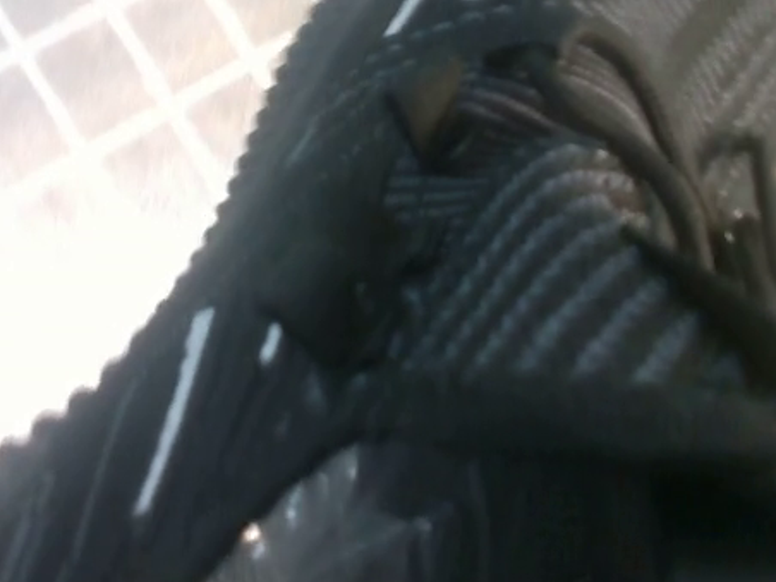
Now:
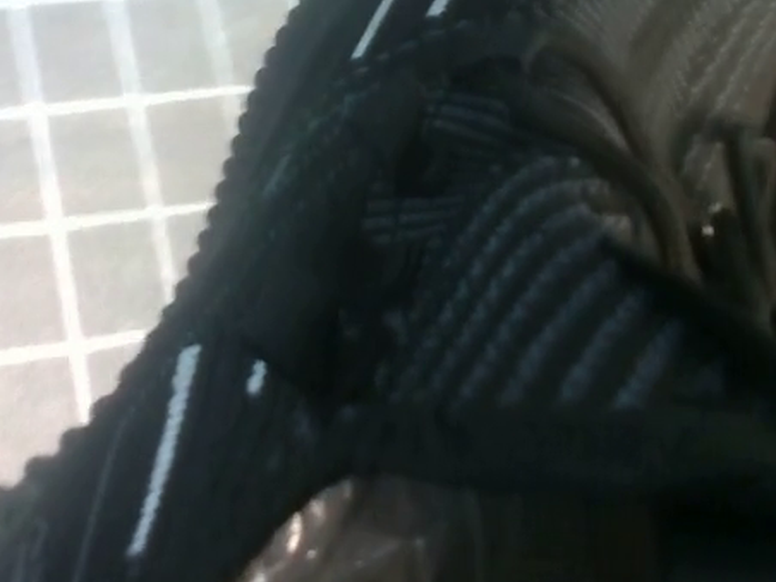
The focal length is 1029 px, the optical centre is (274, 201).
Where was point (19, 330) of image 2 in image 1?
[183, 211]
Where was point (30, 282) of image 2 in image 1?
[172, 167]
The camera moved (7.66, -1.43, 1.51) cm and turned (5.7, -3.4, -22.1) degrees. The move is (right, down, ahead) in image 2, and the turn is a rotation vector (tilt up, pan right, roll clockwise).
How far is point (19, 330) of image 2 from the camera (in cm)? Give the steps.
Match in image 1: (183, 211)
Lens distortion: small
With the camera's turn undone = (183, 211) rotated by (-5.7, 3.4, 22.1) degrees = (226, 288)
Disparity in x = 226 - 19 = 207 px
Pixels from centre = 226 - 274 = -48 px
Depth = (focal length * move right - pixels from centre * move ahead) / disparity = (1029 * 7.66 - (-48) * 1.51) / 207 = (7882.14 - (-72.48)) / 207 = 7954.62 / 207 = 38.4 cm
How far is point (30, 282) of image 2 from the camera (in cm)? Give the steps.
Match in image 1: (172, 167)
Lens distortion: small
With the camera's turn undone = (172, 167) rotated by (-5.7, 3.4, 22.1) degrees = (233, 243)
Disparity in x = 233 - 30 = 203 px
Pixels from centre = 233 - 274 = -41 px
Depth = (focal length * move right - pixels from centre * move ahead) / disparity = (1029 * 7.66 - (-41) * 1.51) / 203 = (7882.14 - (-61.91)) / 203 = 7944.05 / 203 = 39.1 cm
